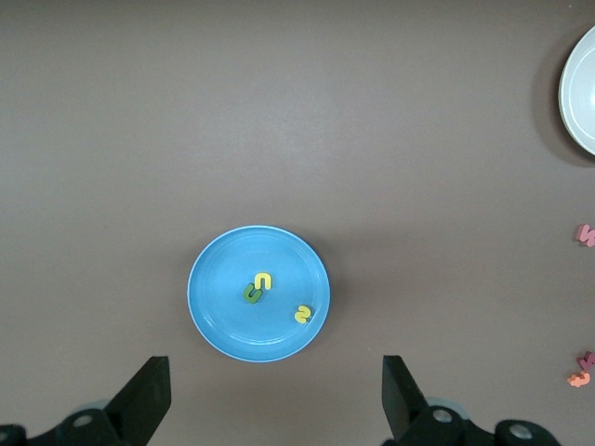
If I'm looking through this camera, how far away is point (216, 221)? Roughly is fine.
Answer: That's 20 in.
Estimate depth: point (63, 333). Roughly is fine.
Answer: About 21 in.
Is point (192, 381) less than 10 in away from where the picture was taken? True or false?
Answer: false
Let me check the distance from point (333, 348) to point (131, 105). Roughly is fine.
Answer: I'd say 18 in.
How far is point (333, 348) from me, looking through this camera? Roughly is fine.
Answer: 21 in or so.
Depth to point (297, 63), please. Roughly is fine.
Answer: It's 19 in away.
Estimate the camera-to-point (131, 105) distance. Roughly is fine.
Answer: About 19 in.
